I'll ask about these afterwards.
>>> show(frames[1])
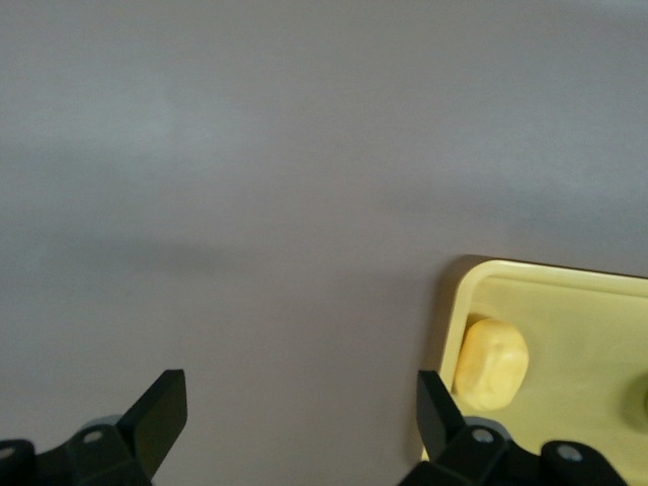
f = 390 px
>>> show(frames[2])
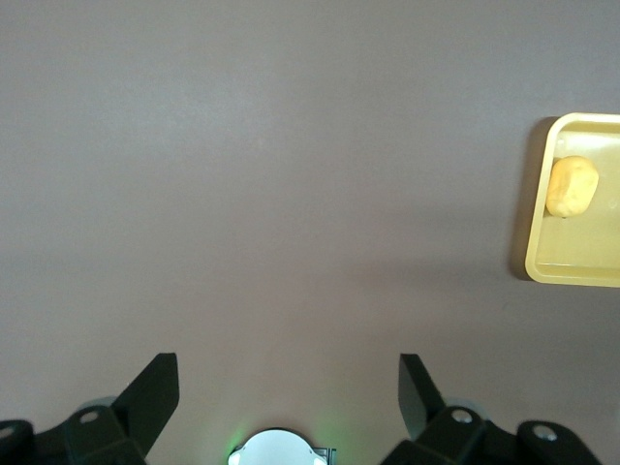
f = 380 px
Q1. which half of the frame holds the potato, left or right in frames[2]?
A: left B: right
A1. B

